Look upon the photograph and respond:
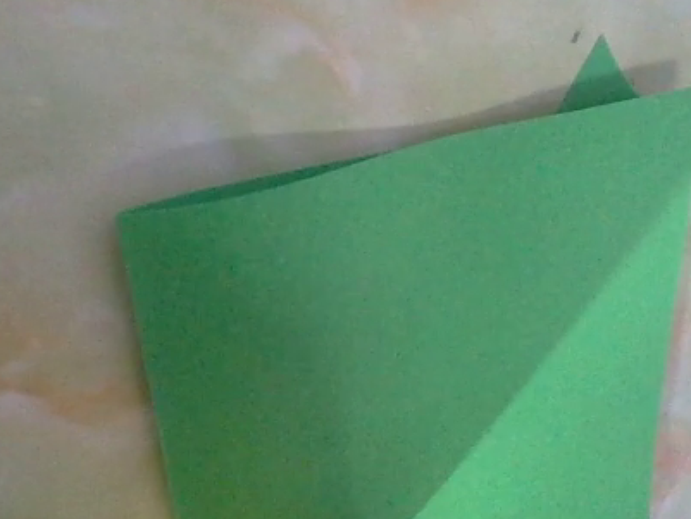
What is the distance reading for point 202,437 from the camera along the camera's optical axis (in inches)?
2.88

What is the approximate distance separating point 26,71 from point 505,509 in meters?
0.096

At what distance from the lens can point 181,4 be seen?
6.3cm

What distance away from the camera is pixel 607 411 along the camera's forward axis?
4.93 inches

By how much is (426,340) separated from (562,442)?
4.3cm

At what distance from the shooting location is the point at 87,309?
63 millimetres

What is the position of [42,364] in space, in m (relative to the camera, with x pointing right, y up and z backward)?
(-0.028, -0.010, -0.061)

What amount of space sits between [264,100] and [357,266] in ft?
0.075

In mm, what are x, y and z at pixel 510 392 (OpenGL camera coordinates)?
(26, -21, -106)

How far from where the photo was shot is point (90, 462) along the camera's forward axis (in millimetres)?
66

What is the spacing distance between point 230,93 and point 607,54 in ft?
0.208

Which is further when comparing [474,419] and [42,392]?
[474,419]

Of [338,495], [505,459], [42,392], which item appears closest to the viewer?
[42,392]

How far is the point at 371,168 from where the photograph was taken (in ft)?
0.263

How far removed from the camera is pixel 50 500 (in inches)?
2.51

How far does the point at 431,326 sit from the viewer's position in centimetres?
9.2

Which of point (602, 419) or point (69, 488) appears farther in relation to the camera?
point (602, 419)

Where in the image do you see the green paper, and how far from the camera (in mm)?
(378, 354), 87 mm
